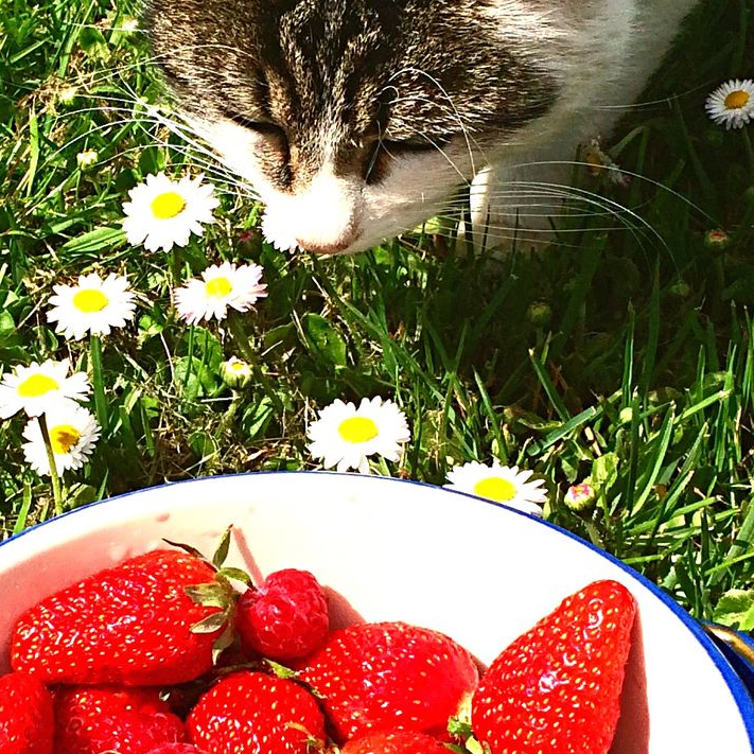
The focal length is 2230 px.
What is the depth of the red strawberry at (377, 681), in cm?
41.5
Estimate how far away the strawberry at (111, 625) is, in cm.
41.4
